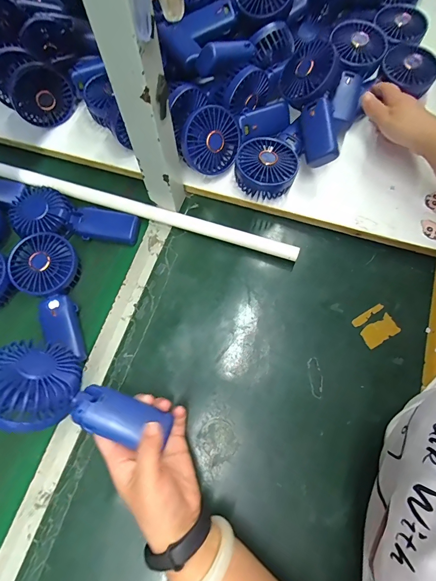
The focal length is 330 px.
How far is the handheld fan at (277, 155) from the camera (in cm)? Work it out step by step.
Edges: (237, 184), (333, 128)
Physical size ≈ 15.8 cm
Size in pixels = √((333 − 237)² + (184 − 128)²) = 111 px
Depth = focal length × physical size ÷ size in pixels = 330 × 15.8 ÷ 111 = 47.0 cm
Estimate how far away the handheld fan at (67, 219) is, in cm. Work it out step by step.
Edges: (8, 212), (139, 221)
Physical size ≈ 19.4 cm
Size in pixels = √((139 − 8)² + (221 − 212)²) = 131 px
Depth = focal length × physical size ÷ size in pixels = 330 × 19.4 ÷ 131 = 48.9 cm
